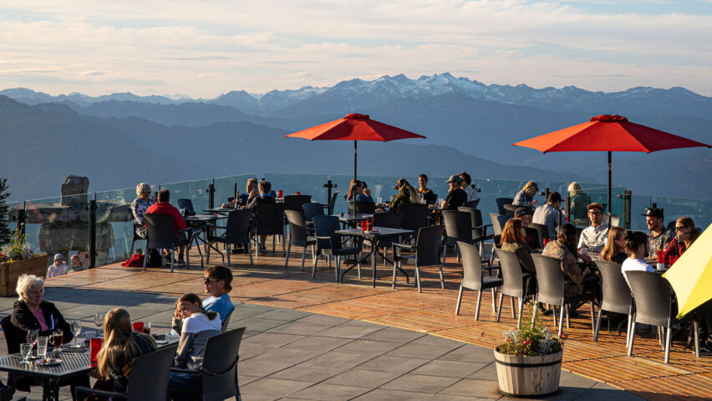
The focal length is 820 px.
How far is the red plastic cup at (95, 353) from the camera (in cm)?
540.2
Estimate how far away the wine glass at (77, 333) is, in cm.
580.9
